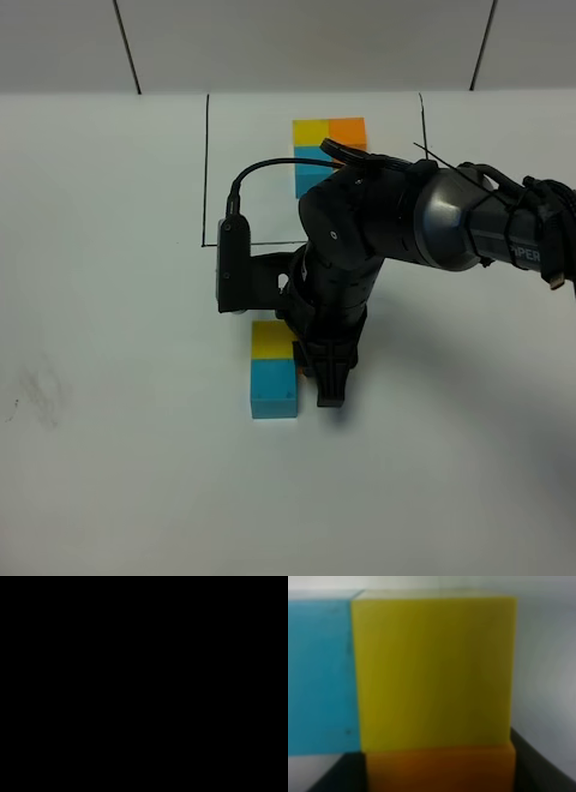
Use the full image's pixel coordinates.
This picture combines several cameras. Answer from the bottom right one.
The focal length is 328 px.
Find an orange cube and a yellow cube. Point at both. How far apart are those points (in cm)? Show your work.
Orange cube: pixel (440, 767), depth ≈ 8.8 cm
Yellow cube: pixel (432, 671), depth ≈ 8.3 cm
Difference across the image ≈ 2.6 cm
Depth difference = 8.8 − 8.3 = 0.5 cm
Distance = √(difference across the image² + depth difference²) = √(2.6² + 0.5²) = 2.6 cm
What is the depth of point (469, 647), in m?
0.08
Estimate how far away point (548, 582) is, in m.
0.12
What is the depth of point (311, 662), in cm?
8.4
